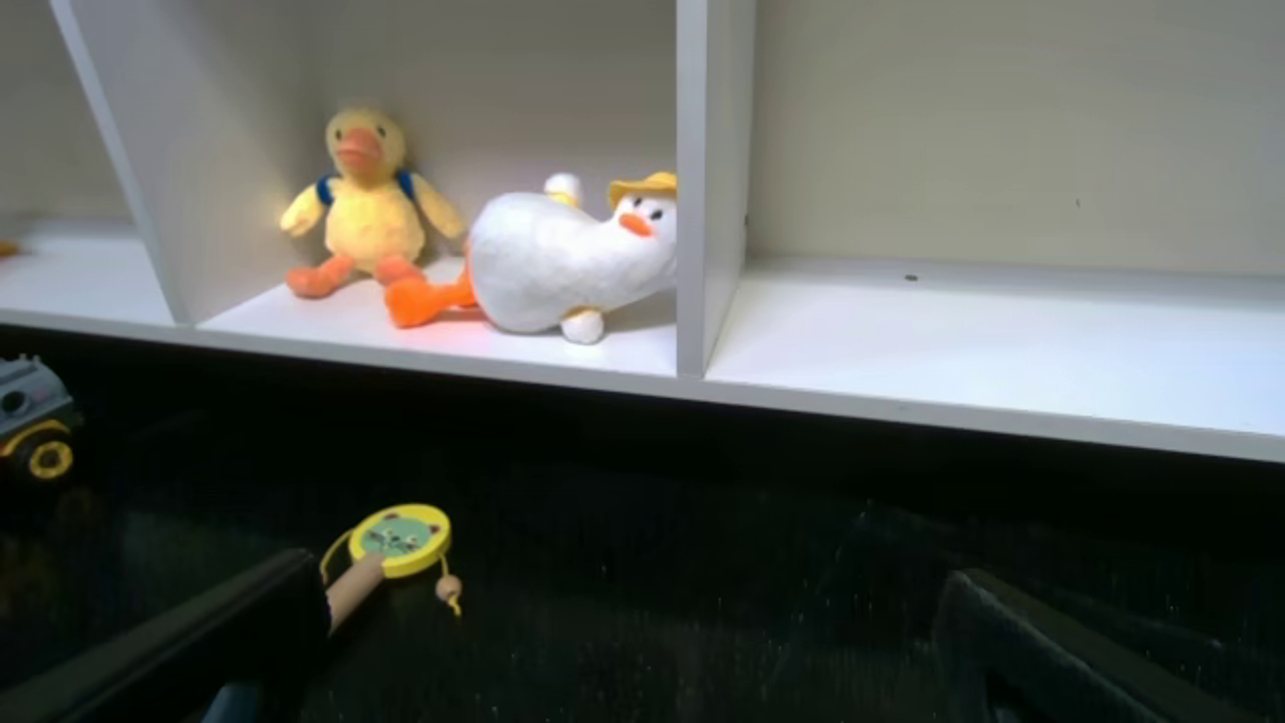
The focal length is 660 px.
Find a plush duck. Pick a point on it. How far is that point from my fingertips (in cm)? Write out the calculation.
Where the fingertips would meet: pixel (641, 570), depth ≈ 9.9 cm
Plush duck: pixel (559, 268), depth ≈ 34.0 cm
Forward = object depth - fingertip depth = 34.0 - 9.9 = 24.1 cm
Right of the fingertips ≈ -4.2 cm
Down from the fingertips ≈ -8.2 cm
Distance = sqrt(forward^2 + right^2 + down^2) = sqrt(24.1^2 + (-4.2)^2 + (-8.2)^2) = 25.8 cm
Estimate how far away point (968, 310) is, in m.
0.386
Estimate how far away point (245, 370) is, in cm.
53.2
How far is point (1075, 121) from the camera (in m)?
0.405
